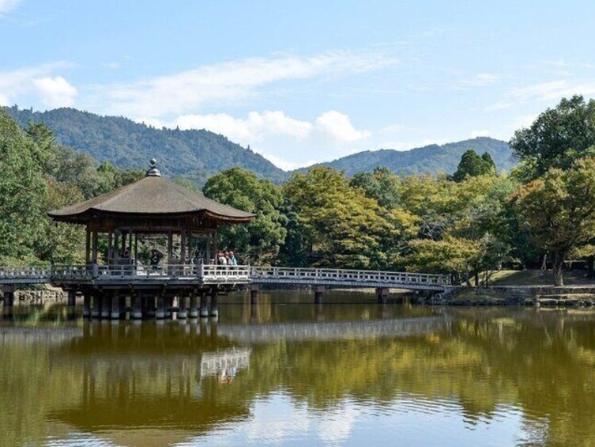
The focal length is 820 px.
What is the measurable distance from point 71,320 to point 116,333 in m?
6.11

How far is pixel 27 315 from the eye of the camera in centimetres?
3839

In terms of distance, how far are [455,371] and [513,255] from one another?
36.2 meters

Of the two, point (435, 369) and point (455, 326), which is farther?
point (455, 326)

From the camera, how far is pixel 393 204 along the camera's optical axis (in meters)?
70.2

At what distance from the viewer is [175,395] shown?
18.7 m

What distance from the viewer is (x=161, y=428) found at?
15341mm

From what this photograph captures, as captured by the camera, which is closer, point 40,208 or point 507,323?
point 507,323

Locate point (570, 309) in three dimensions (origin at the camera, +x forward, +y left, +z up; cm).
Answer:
(4305, -1418, -448)

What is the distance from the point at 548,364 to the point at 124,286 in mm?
17904

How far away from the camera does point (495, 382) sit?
2037cm

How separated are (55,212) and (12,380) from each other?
686 inches

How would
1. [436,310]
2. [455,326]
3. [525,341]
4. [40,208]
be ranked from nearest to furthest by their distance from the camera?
1. [525,341]
2. [455,326]
3. [436,310]
4. [40,208]

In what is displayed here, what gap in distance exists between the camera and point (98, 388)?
19452 millimetres

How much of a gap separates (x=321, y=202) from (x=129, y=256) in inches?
1256

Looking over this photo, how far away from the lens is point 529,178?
60775mm

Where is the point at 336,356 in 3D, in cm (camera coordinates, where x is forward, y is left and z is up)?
(2525, -119, -407)

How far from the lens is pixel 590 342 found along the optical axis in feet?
94.6

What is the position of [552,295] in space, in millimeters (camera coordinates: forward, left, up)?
(46077, -14211, -4005)

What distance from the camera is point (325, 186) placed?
2679 inches

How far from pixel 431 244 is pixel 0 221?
24.3 meters

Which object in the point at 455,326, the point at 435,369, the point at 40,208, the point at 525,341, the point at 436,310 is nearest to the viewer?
the point at 435,369
